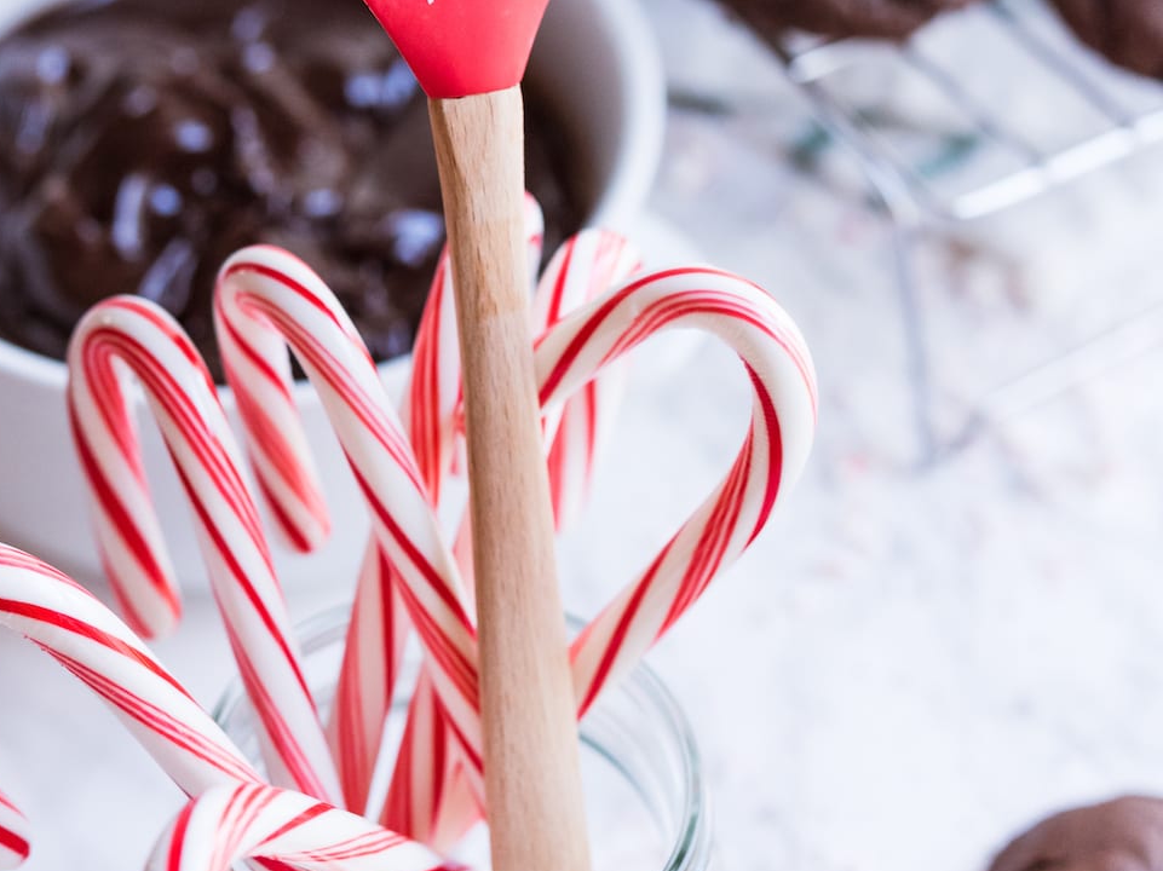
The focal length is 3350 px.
Say how far the red spatula at (468, 58) is from the candy cane at (364, 438). Going straight from the red spatula at (468, 58) to the candy cane at (364, 438) covers 5.1 cm.
Distance of the red spatula from the lens? In camera coordinates, the red spatula has a depth of 37.6 cm.
Depth reading at the candy cane at (364, 438)? The picture puts the candy cane at (364, 438) at a depth of 40.1 cm.
